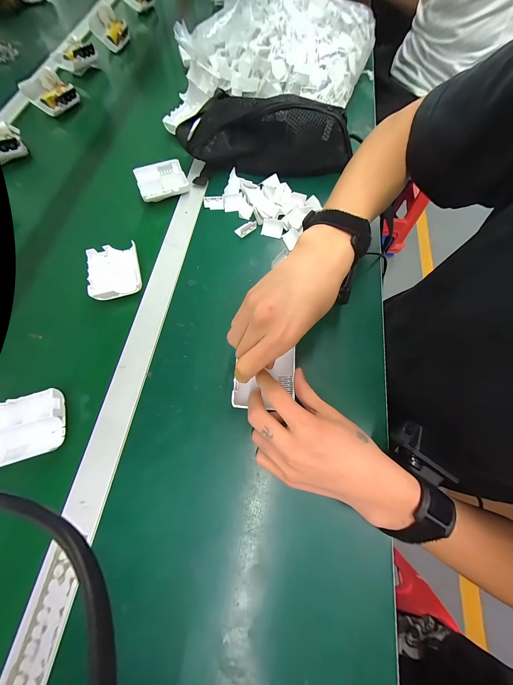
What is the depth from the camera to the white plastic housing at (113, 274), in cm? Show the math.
Edge pixels: (109, 245), (109, 300)
Actual size parallel to the image plane ≈ 7.9 cm
Size in pixels = 300 - 245 = 55 px
Focal length ≈ 230 px
Depth = focal length * actual size / size in pixels = 230 * 7.9 / 55 = 33.0 cm
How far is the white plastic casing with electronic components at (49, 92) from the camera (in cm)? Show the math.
Edge pixels: (35, 74), (67, 111)
Actual size parallel to the image plane ≈ 10.3 cm
Size in pixels = sqrt((67 - 35)^2 + (111 - 74)^2) = 49 px
Depth = focal length * actual size / size in pixels = 230 * 10.3 / 49 = 48.3 cm
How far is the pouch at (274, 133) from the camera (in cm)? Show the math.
Edge pixels: (175, 131), (351, 142)
Actual size parallel to the image plane ≈ 29.0 cm
Size in pixels = sqrt((351 - 175)^2 + (142 - 131)^2) = 176 px
Depth = focal length * actual size / size in pixels = 230 * 29.0 / 176 = 37.9 cm
